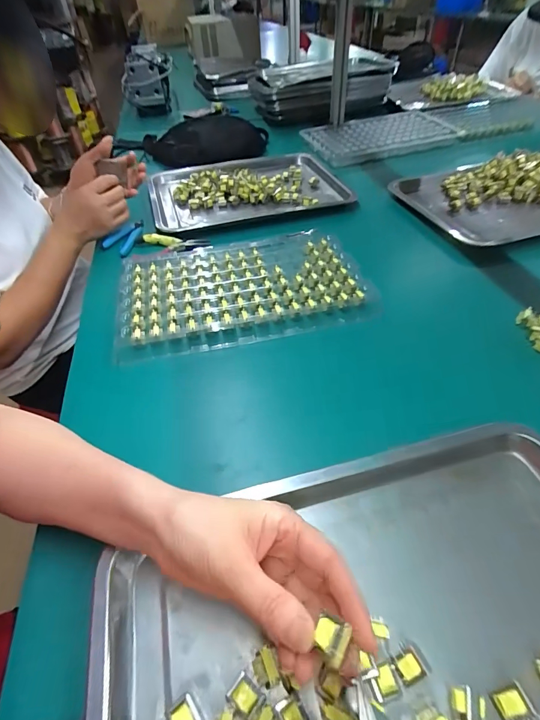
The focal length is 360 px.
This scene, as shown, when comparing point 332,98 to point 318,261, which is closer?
point 318,261

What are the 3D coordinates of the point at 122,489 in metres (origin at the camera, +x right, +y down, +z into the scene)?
(-0.099, 0.087, 0.244)

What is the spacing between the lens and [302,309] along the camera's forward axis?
47.5 cm

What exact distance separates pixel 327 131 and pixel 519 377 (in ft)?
2.683

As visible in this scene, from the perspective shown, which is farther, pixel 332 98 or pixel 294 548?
pixel 332 98

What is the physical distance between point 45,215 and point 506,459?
80.6 cm

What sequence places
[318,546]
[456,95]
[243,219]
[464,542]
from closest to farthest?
1. [318,546]
2. [464,542]
3. [243,219]
4. [456,95]

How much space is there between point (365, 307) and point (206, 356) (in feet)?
0.704

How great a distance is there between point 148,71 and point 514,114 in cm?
106.0

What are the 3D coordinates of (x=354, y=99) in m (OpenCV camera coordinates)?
(0.237, -0.730, 1.023)

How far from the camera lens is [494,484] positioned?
31.2 centimetres

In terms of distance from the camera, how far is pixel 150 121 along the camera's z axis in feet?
3.836

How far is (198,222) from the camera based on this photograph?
2.253ft

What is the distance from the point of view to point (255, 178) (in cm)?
73.4

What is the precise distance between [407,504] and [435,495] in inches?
1.05

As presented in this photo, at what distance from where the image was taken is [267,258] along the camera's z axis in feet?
1.824

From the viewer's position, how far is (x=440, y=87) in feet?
3.504

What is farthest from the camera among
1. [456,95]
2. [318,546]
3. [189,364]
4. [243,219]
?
[456,95]

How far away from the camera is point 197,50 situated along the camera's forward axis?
1.607 m

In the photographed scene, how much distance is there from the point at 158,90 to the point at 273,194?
0.795m

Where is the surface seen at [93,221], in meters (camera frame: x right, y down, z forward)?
(-0.290, -0.228, 0.598)

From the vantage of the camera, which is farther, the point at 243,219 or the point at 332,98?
the point at 332,98

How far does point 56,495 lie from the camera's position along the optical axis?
277mm
